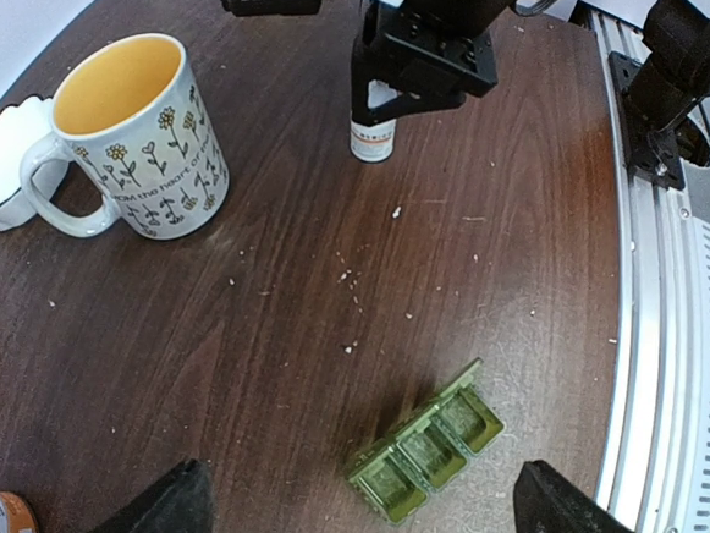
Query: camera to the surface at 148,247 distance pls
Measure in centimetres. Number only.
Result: 27.8
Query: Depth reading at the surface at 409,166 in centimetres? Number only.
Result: 30.9
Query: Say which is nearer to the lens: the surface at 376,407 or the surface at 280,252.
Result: surface at 376,407
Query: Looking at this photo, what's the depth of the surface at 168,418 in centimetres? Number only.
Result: 23.0
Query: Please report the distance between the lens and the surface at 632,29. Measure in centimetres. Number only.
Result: 43.4
